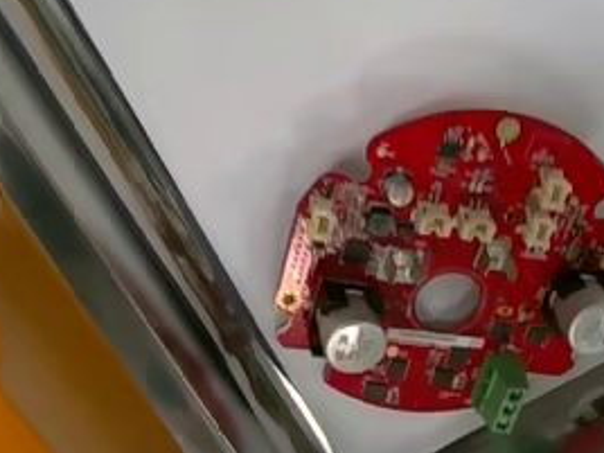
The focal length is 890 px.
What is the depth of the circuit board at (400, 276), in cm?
23.0
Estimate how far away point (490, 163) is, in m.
0.216
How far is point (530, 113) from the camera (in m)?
0.230
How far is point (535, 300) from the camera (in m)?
0.237
